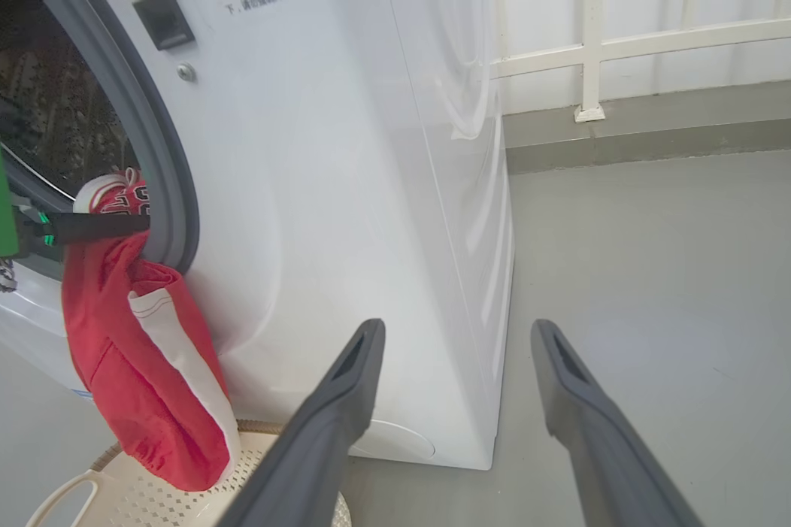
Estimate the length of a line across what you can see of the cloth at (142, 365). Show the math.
Actual size ≈ 10.9 cm
Edge pixels: (85, 385), (212, 342)
Apparent size = √((212 - 85)² + (385 - 342)²) = 134 px
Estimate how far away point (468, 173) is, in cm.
30.6
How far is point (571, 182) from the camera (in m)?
0.85
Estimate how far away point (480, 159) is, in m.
0.36
